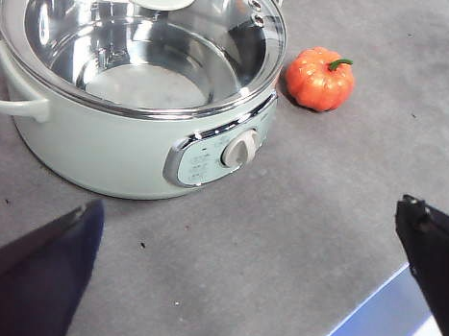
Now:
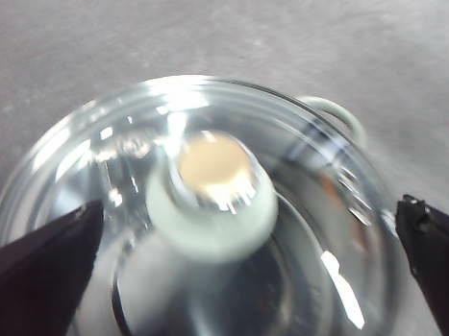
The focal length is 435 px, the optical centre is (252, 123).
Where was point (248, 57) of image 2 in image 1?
out of view
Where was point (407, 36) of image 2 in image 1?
out of view
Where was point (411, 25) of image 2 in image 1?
out of view
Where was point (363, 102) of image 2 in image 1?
[308, 20]
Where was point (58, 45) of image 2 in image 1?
out of view
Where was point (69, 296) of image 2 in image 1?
on the gripper
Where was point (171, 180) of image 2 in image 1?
out of view
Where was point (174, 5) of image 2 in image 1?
out of view
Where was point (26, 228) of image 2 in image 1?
out of view
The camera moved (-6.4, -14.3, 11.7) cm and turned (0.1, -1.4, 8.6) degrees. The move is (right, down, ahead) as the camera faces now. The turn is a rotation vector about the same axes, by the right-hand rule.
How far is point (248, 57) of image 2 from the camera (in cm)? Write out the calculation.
Match in image 1: out of view, so can't triangulate
Depth by eye ≈ 58.6 cm
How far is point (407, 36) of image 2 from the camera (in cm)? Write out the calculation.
Match in image 1: out of view, so can't triangulate
Depth by eye ≈ 65.9 cm
